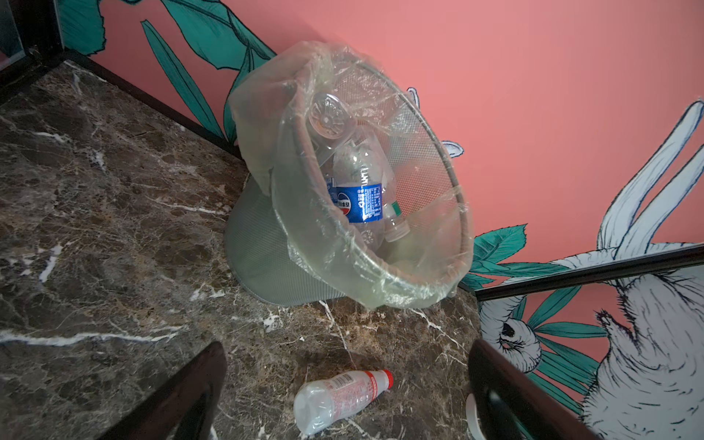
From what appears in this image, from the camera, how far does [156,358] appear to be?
30.0cm

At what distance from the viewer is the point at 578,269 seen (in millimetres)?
713

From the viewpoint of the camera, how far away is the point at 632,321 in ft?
2.012

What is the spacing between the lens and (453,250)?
0.286 meters

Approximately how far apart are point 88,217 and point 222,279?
176mm

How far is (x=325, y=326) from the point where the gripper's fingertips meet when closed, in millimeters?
392

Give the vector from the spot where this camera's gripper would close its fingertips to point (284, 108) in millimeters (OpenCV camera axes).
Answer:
(-47, -128, 102)

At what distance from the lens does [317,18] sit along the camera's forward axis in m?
0.322

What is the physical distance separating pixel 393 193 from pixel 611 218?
54.5cm

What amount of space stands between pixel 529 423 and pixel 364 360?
1.547ft

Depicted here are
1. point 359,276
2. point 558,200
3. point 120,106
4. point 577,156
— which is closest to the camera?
point 359,276

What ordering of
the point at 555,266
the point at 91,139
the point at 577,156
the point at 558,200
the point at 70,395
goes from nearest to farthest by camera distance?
1. the point at 70,395
2. the point at 91,139
3. the point at 577,156
4. the point at 558,200
5. the point at 555,266

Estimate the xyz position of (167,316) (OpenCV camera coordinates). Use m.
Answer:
(-0.231, 0.127, 0.322)

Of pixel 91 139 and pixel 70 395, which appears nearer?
pixel 70 395

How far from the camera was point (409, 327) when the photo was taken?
23.47 inches

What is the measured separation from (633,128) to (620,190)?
0.503ft

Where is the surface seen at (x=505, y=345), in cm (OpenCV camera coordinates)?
(52.2, 40.6, 80.1)

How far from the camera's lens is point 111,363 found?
0.904 ft

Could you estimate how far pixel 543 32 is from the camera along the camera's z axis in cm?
31.1

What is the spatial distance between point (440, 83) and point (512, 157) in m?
0.209

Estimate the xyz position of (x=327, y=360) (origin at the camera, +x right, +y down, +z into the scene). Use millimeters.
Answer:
(-30, 245, 436)

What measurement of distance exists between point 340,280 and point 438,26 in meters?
0.325

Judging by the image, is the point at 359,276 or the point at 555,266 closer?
the point at 359,276

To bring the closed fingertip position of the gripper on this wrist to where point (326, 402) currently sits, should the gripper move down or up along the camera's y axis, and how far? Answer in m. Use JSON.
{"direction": "down", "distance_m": 0.199}

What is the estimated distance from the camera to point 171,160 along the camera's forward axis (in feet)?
1.293

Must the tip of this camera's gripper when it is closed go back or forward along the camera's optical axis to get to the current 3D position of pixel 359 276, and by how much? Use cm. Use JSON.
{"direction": "forward", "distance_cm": 9.2}

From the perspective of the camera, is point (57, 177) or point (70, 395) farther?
point (57, 177)
